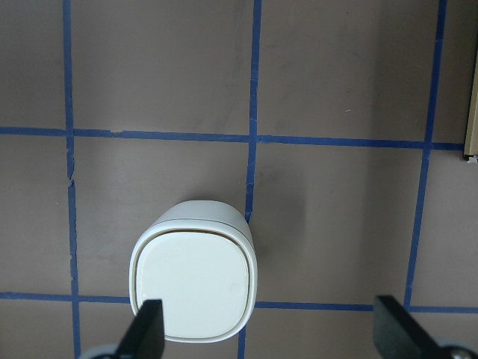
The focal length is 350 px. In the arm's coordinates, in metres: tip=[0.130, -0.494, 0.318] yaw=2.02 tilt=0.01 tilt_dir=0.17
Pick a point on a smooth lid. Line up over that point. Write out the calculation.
Smooth lid: at (196, 271)
Where the gripper would land: (250, 199)
Error right in the image ≈ -0.058 m
Error up in the image ≈ -0.051 m
Image right, in the arm's axes = (cos(yaw), sin(yaw)) = (cos(2.02), sin(2.02)) = (-0.434, 0.901)
Image up, in the arm's axes = (-sin(yaw), cos(yaw)) = (-0.901, -0.434)
Move = error right · image right + error up · image up = -0.058 · (-0.434, 0.901) + (-0.051) · (-0.901, -0.434) = (0.071, -0.030) m
Target = tip + move = (0.130, -0.494) + (0.071, -0.030) = (0.201, -0.524) m
Length of the move = √(0.071² + (-0.030)²) = 0.077 m
Lined up to begin with (within 0.02 m)? 0.077 ≥ 0.02, so no
